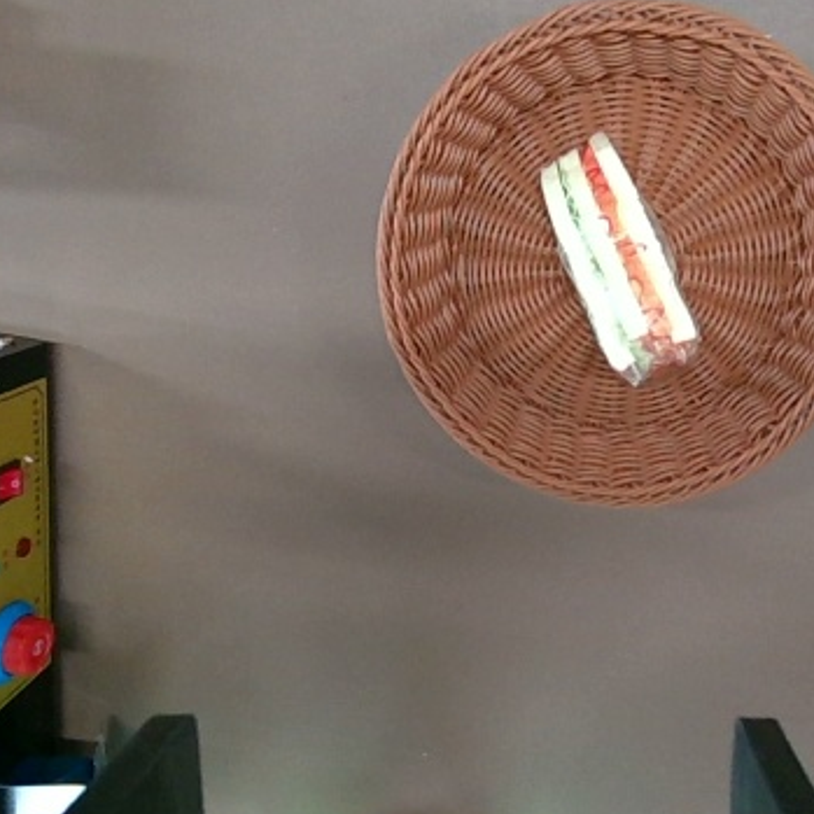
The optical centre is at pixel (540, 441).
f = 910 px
- Where is the sandwich located with respect to the camera? Answer as x, y, z in millimetres, with axes x forward, y right, z down.
= (486, 41, -99)
